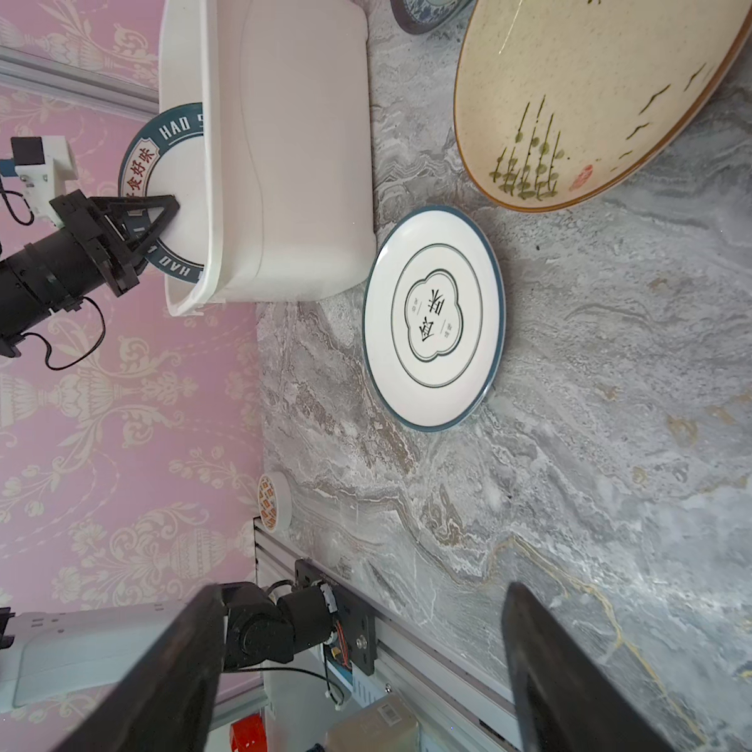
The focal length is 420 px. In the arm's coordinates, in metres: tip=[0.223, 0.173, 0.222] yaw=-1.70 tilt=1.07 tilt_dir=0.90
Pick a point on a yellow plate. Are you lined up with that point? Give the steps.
Yellow plate: pixel (584, 82)
Going straight down, the gripper lands at: (725, 480)
Gap right in the picture ≈ -0.064 m
Gap up in the picture ≈ 0.216 m
Picture right, in the arm's axes = (cos(yaw), sin(yaw)) = (cos(-1.70), sin(-1.70)) = (-0.129, -0.992)
Picture up, in the arm's axes = (-sin(yaw), cos(yaw)) = (0.992, -0.129)
Move = gap right × picture right + gap up × picture up = -0.064 × (-0.129, -0.992) + 0.216 × (0.992, -0.129) = (0.223, 0.036) m
Target = tip + move = (0.223, 0.173) + (0.223, 0.036) = (0.446, 0.209) m
Length of the move = √(0.223² + 0.036²) = 0.226 m
Lined up (within 0.02 m)? 0.226 ≥ 0.02, so no
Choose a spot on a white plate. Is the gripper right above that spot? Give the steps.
White plate: pixel (433, 293)
Going straight down, the gripper lands at: (725, 480)
Gap right in the picture ≈ -0.199 m
Gap up in the picture ≈ 0.114 m
Picture right, in the arm's axes = (cos(yaw), sin(yaw)) = (cos(-1.70), sin(-1.70)) = (-0.129, -0.992)
Picture up, in the arm's axes = (-sin(yaw), cos(yaw)) = (0.992, -0.129)
Move = gap right × picture right + gap up × picture up = -0.199 × (-0.129, -0.992) + 0.114 × (0.992, -0.129) = (0.139, 0.183) m
Target = tip + move = (0.223, 0.173) + (0.139, 0.183) = (0.362, 0.356) m
Length of the move = √(0.139² + 0.183²) = 0.230 m
Lined up (within 0.02 m)? 0.230 ≥ 0.02, so no
